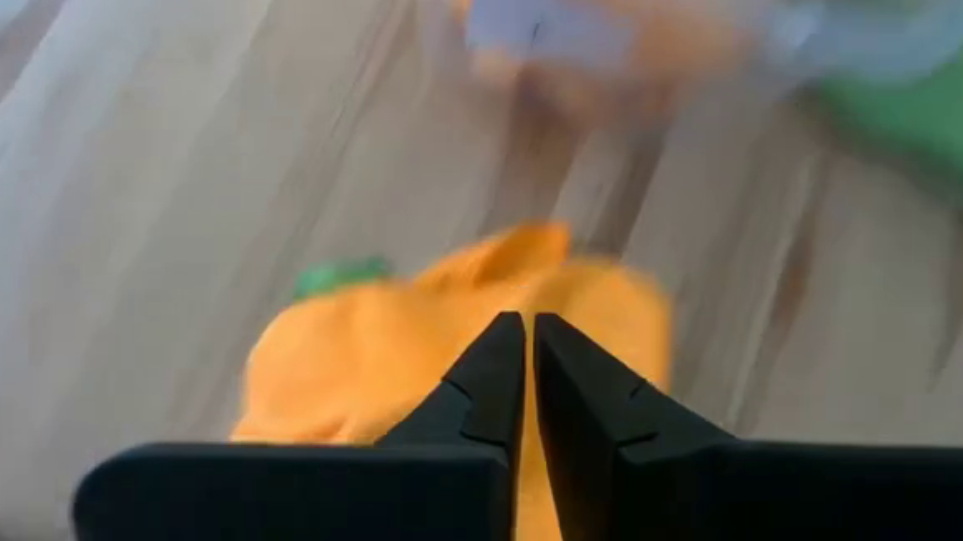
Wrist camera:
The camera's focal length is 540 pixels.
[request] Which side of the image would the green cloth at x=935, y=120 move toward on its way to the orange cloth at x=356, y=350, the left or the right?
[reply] Left
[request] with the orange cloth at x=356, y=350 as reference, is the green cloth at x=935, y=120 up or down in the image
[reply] Up
